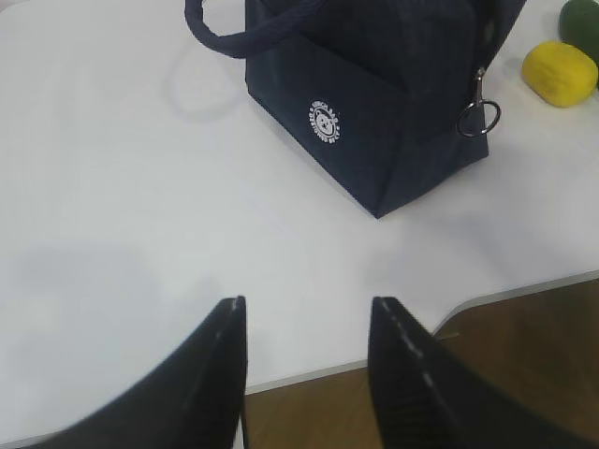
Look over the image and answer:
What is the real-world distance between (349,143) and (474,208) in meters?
0.121

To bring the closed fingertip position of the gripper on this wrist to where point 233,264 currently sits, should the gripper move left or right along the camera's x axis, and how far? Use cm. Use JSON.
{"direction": "left", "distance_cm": 5.7}

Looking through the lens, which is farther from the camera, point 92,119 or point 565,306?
point 92,119

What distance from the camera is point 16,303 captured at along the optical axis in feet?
1.263

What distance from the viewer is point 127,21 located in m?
0.621

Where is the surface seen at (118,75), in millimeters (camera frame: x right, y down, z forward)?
(-216, -160, 554)

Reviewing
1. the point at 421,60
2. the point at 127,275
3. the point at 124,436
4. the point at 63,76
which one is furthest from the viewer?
the point at 63,76

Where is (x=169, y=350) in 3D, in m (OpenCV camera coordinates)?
(-0.097, 0.105, 0.345)

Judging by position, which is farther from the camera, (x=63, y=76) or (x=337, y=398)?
(x=63, y=76)

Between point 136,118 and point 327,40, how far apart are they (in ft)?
0.889

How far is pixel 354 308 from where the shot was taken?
1.138 feet

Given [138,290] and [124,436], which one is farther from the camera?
[138,290]

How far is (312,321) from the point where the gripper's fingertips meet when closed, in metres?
0.231

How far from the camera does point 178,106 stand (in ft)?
1.668

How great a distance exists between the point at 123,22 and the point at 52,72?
115 millimetres

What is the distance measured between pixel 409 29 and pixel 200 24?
14.6cm

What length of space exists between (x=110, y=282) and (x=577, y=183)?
0.397 metres

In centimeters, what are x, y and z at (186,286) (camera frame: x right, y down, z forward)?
(-9.2, 6.3, 37.4)

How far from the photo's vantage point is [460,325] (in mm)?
338

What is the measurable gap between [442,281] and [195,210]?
221mm

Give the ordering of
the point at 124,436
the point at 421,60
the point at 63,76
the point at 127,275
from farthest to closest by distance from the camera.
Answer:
1. the point at 63,76
2. the point at 127,275
3. the point at 421,60
4. the point at 124,436

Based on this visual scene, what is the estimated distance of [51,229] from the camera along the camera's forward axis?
427 millimetres

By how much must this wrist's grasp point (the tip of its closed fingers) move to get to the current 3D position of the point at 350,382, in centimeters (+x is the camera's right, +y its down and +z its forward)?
(3.3, 8.7, 19.8)

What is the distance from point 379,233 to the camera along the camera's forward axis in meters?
0.382

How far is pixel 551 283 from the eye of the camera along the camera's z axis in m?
0.344

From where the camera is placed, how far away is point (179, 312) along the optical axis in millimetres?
362

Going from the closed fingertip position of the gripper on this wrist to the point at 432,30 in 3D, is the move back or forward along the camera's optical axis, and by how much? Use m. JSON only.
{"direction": "forward", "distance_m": 0.154}
